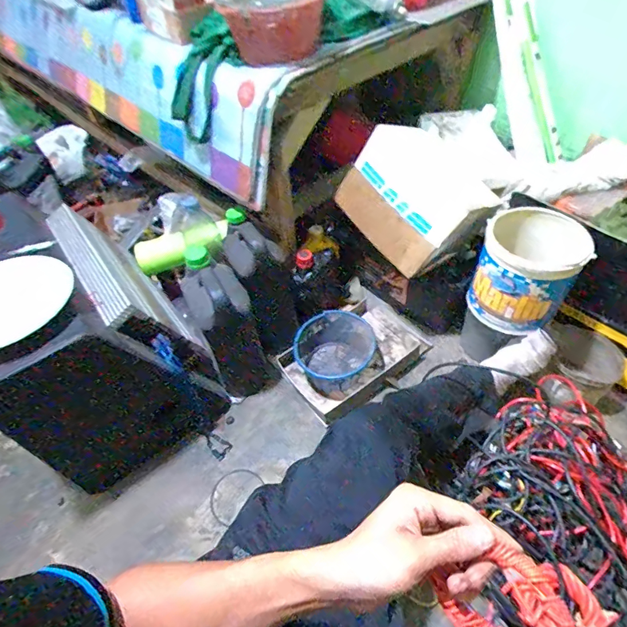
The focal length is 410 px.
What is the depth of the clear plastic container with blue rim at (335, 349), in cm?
101.3
